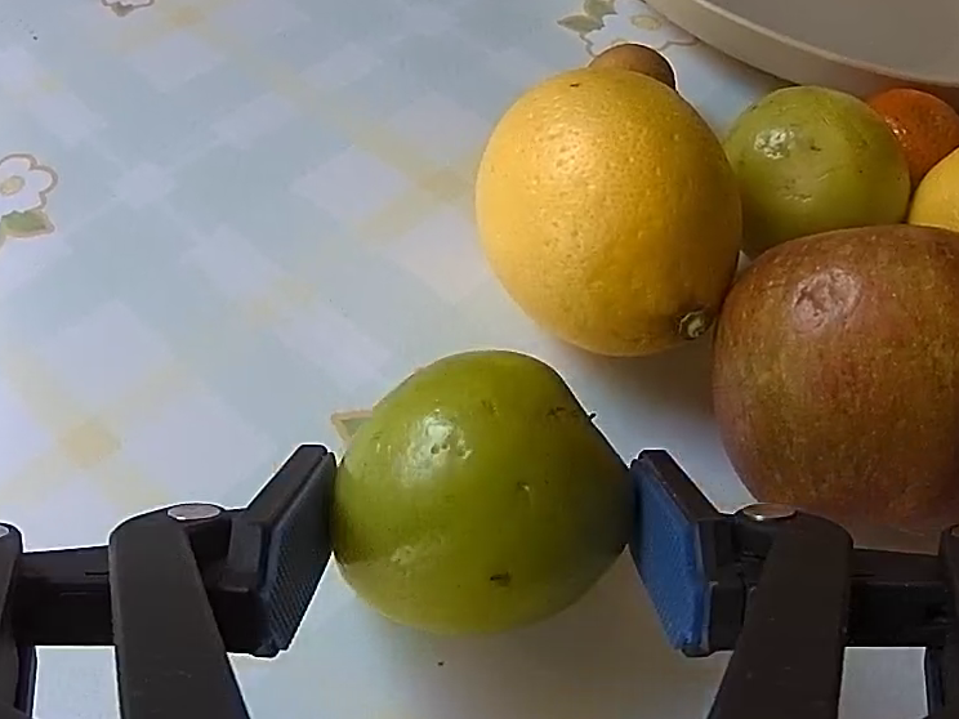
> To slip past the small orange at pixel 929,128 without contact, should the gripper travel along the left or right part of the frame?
Left.
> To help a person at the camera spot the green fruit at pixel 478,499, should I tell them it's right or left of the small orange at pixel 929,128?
Left.
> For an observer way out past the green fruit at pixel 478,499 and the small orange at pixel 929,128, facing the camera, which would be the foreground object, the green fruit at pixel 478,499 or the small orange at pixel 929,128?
The small orange.
